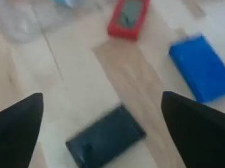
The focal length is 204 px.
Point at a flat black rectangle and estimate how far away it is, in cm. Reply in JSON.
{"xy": [105, 140], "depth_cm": 18.1}
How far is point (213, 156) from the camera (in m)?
0.071
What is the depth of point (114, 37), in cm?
25.0
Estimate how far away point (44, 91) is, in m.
0.231
